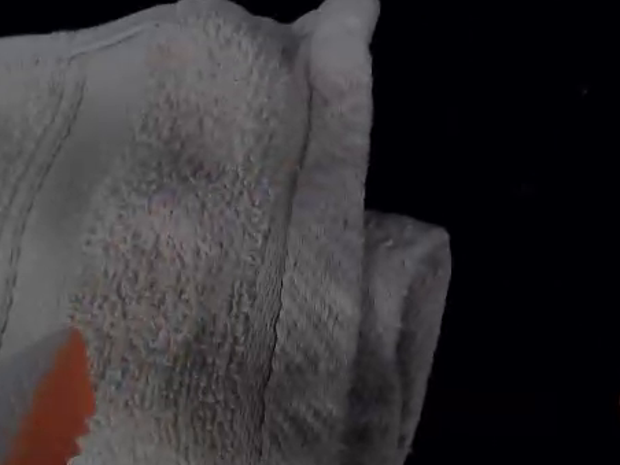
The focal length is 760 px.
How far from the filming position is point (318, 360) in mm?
125

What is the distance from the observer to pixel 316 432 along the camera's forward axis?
0.412 ft

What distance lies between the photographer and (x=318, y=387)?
0.411ft

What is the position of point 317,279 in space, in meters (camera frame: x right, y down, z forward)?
(0.001, 0.008, 0.128)

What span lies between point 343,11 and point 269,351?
0.075 meters

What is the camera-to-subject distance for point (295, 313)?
0.127 m

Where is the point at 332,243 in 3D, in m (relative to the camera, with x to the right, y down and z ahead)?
(0.004, 0.002, 0.130)

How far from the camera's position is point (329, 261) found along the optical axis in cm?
12.8

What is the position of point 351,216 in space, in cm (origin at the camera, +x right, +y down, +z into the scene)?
(0.7, -0.3, 13.1)

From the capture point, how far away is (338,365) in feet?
0.410

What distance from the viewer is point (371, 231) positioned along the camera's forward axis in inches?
5.35

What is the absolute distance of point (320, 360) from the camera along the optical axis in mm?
125

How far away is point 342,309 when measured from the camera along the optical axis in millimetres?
126
